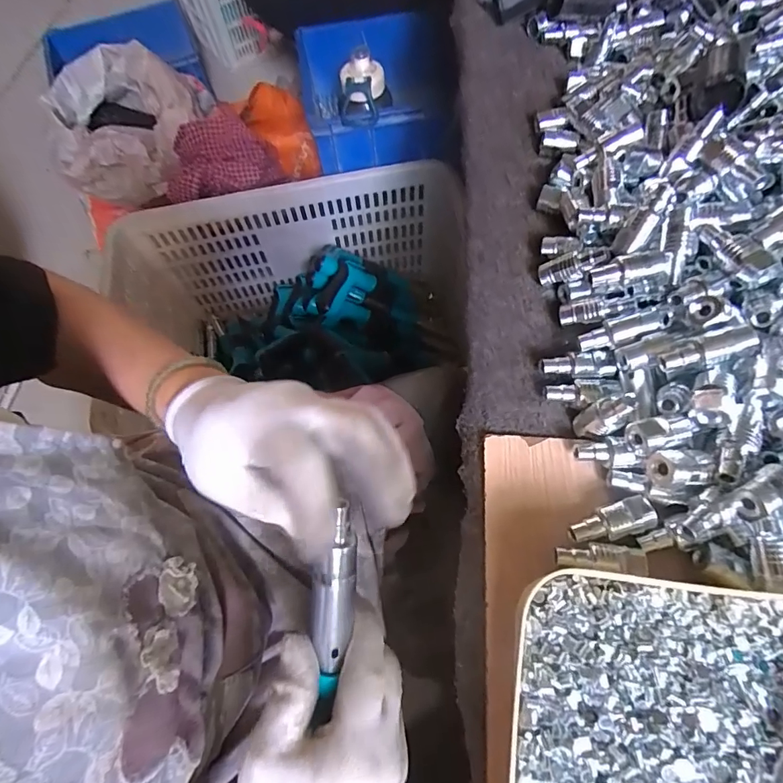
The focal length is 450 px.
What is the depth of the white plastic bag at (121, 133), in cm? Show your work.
Edge pixels: (157, 56), (73, 187)
Physical size ≈ 35.4 cm
Size in pixels = √((157 - 73)² + (187 - 56)²) = 156 px
Distance = focal length · physical size / size in pixels = 450 · 35.4 / 156 = 102.1 cm
